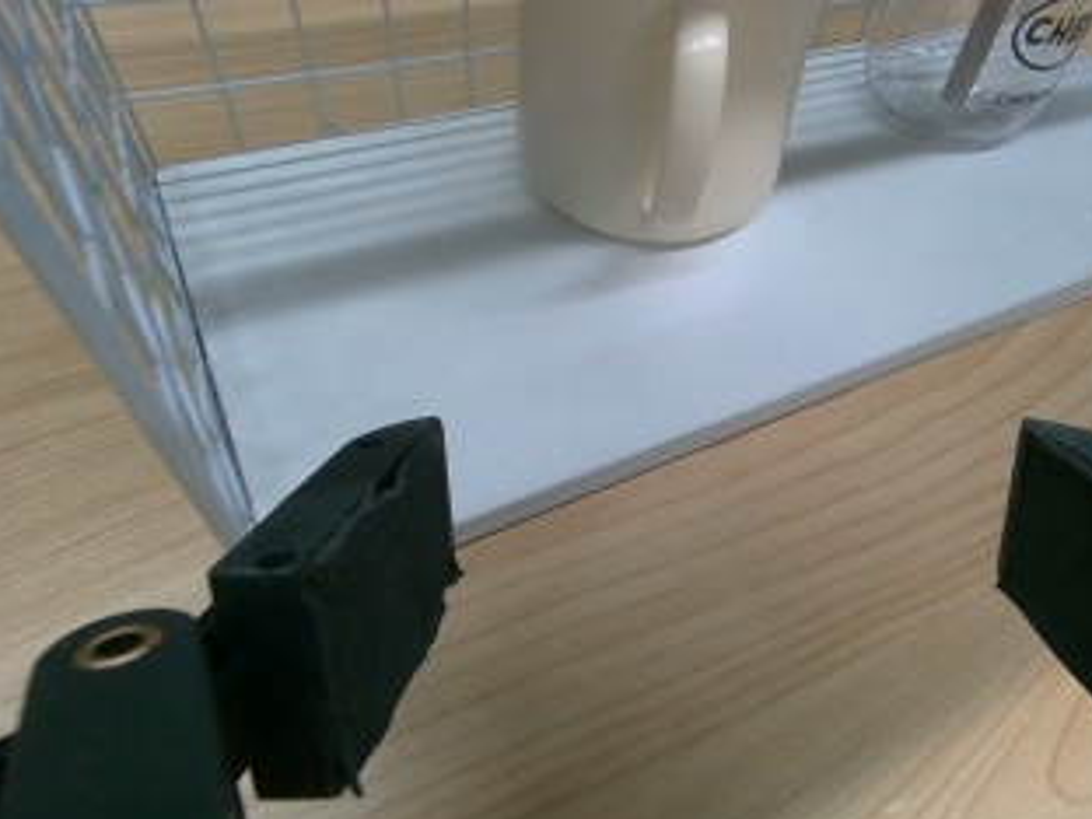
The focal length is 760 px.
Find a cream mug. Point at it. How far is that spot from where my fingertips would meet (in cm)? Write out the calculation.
Where the fingertips would meet: at (720, 463), depth ≈ 11.2 cm
Cream mug: at (659, 50), depth ≈ 17.7 cm
Forward = object depth - fingertip depth = 17.7 - 11.2 = 6.5 cm
Right of the fingertips ≈ -0.8 cm
Down from the fingertips ≈ -9.3 cm
Distance = sqrt(forward^2 + right^2 + down^2) = sqrt(6.5^2 + (-0.8)^2 + (-9.3)^2) = 11.4 cm
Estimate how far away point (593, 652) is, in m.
0.174
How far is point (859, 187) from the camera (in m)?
0.265
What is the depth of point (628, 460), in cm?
18.8
